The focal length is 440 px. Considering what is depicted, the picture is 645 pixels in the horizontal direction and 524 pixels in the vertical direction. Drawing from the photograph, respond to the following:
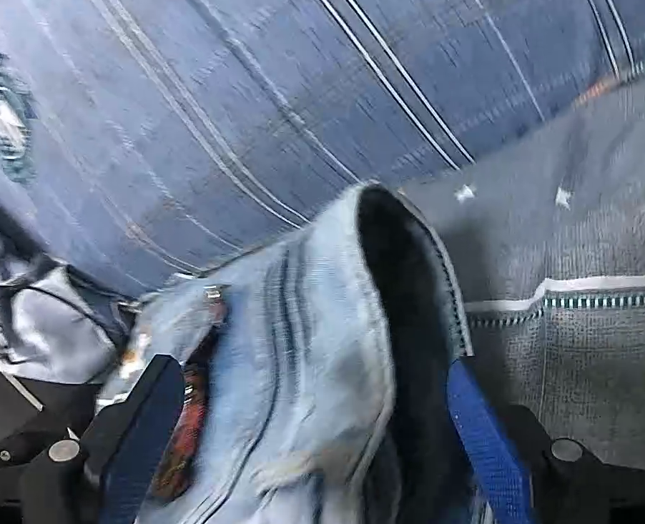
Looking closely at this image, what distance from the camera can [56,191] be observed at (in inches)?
18.10

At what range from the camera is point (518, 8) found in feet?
0.772

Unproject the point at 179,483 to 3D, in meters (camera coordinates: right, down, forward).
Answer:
(-0.068, 0.107, 0.186)

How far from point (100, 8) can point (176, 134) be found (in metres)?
0.143

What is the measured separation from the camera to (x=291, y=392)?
0.176 m

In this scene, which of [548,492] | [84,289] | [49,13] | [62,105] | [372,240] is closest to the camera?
[548,492]

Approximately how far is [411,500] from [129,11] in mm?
392

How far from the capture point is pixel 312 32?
0.939 feet

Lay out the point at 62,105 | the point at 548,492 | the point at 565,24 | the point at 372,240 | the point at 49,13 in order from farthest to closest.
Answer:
the point at 62,105, the point at 49,13, the point at 565,24, the point at 372,240, the point at 548,492

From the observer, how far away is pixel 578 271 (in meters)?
0.185

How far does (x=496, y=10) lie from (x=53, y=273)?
57.8 cm

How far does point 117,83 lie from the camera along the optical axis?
1.158ft

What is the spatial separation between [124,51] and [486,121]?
1.014 ft

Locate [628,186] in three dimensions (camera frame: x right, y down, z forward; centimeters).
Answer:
(16.0, -3.8, 18.9)

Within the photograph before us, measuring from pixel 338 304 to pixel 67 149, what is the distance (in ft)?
1.316

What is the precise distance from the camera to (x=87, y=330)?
51.0 centimetres

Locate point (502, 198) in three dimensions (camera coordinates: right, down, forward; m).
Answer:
(0.113, -0.039, 0.259)

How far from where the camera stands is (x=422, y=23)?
262 millimetres

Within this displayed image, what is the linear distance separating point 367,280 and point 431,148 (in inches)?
7.80

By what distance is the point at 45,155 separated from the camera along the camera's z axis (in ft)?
1.417

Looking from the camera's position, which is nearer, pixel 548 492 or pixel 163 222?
pixel 548 492

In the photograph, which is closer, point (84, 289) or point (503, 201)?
point (503, 201)

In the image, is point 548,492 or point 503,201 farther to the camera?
point 503,201
